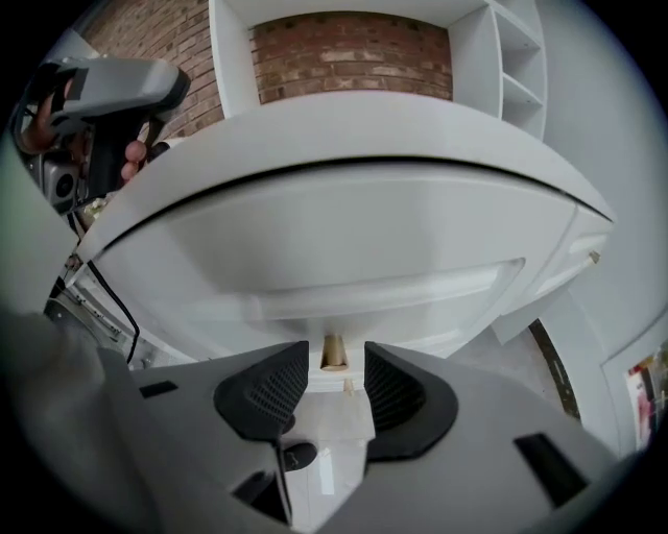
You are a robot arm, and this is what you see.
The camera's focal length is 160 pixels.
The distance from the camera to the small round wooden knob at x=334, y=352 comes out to 11.1 cm.
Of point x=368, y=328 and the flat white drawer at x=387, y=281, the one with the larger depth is point x=368, y=328.
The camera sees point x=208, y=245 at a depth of 5.7 cm.
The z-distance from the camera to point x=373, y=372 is 9.2 cm.
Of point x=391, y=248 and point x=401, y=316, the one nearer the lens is point x=391, y=248.
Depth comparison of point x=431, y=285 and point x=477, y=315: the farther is point x=477, y=315.
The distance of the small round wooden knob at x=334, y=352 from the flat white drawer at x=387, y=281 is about 7.2 cm.
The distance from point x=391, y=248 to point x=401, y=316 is 5.8 cm.
